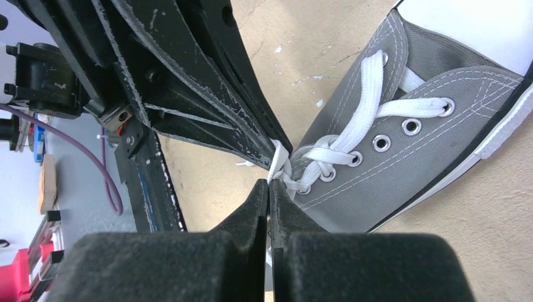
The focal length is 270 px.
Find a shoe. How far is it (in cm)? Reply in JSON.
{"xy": [430, 103], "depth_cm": 12.9}
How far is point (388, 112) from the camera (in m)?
0.136
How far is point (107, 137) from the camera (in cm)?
49.7
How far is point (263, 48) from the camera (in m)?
0.265
